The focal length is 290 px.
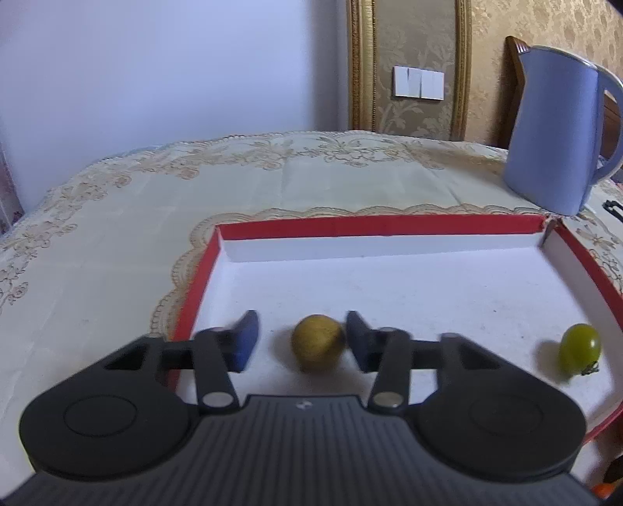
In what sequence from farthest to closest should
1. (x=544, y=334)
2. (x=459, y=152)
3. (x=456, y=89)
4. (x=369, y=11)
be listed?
(x=456, y=89) > (x=369, y=11) > (x=459, y=152) > (x=544, y=334)

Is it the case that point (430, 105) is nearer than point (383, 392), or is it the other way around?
point (383, 392)

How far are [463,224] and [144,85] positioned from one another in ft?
2.747

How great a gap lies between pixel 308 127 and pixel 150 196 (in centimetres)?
58.8

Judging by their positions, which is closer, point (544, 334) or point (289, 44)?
point (544, 334)

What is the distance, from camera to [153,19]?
1.735 ft

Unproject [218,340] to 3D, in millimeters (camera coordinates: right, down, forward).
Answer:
(-30, 34, 96)

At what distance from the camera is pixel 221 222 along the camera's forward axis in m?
0.278

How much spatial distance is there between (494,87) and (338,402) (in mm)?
1111

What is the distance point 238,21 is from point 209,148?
0.440 metres

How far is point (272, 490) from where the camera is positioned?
0.116 ft

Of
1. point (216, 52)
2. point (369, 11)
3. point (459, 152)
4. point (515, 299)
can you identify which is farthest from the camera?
point (216, 52)

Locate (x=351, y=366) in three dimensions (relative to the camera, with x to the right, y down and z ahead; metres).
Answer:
(0.026, 0.066, 0.148)

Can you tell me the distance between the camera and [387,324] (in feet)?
0.557

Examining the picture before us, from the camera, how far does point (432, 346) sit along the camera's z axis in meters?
0.091

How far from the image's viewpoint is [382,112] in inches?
28.59

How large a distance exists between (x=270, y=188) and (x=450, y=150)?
1.144ft

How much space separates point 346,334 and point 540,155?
0.365 metres

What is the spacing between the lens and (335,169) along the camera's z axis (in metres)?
0.371

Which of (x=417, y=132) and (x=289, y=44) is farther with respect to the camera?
(x=417, y=132)

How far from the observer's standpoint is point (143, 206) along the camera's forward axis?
317 millimetres

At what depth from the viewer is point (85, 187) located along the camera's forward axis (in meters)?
0.394

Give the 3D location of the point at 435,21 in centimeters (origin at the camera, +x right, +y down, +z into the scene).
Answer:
(37.2, -63.7, 57.4)
